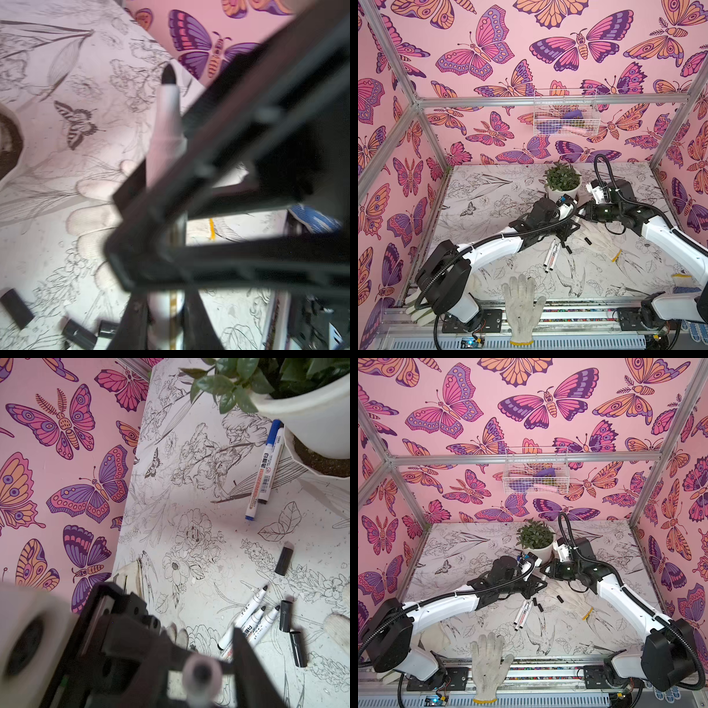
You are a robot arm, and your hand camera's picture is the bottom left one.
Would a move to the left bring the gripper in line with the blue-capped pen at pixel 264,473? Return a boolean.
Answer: false
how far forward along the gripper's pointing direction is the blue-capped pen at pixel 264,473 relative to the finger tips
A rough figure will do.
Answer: 23 centimeters
